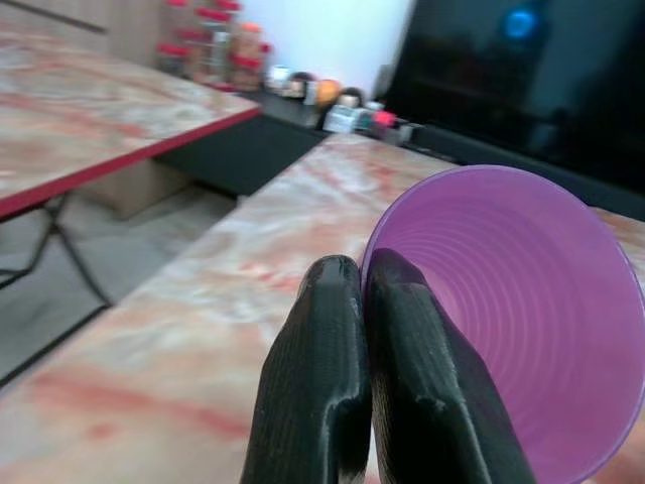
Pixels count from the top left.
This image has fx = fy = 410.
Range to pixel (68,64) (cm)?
84.9

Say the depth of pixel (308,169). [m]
0.617

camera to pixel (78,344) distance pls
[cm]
26.4

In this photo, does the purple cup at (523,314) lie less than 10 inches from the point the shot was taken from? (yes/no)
yes

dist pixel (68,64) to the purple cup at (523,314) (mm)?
1017

